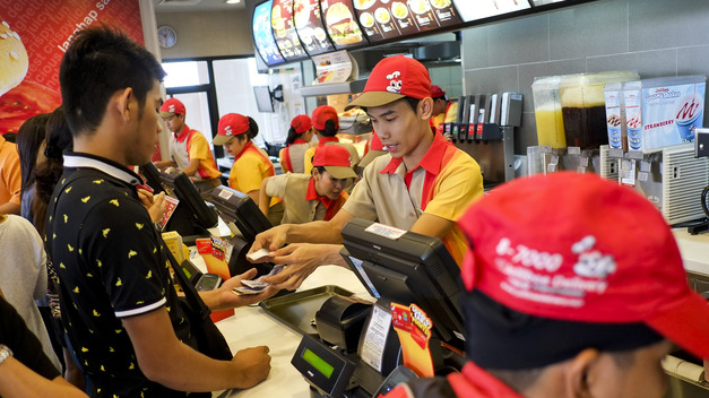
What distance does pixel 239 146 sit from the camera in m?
5.15

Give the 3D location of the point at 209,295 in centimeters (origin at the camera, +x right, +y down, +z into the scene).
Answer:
(-48, 32, 207)

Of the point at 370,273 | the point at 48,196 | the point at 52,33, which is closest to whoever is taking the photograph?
the point at 370,273

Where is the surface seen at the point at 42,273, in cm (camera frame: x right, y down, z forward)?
(-118, 28, 238)

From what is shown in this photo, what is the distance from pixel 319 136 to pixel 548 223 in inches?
186

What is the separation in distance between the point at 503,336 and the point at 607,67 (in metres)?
3.45

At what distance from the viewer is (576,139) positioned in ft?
11.1

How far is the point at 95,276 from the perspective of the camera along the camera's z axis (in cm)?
139

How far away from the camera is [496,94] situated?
170 inches

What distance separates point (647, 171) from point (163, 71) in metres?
2.39

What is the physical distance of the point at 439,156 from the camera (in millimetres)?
2201

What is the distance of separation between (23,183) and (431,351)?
8.04 feet

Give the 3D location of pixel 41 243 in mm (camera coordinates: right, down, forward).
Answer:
(-1174, 167, 2359)

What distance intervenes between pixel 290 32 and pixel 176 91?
12.5 feet

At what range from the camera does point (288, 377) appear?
5.97ft

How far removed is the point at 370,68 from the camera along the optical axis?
6286 millimetres

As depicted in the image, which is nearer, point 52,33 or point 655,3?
point 655,3

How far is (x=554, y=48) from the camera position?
3977 millimetres

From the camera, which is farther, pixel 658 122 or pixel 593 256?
pixel 658 122

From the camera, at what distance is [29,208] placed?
2810mm

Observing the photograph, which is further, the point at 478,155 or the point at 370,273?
the point at 478,155

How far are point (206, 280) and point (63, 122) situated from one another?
2.58ft

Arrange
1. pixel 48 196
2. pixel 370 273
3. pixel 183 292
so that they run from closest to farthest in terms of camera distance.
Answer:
pixel 370 273
pixel 183 292
pixel 48 196
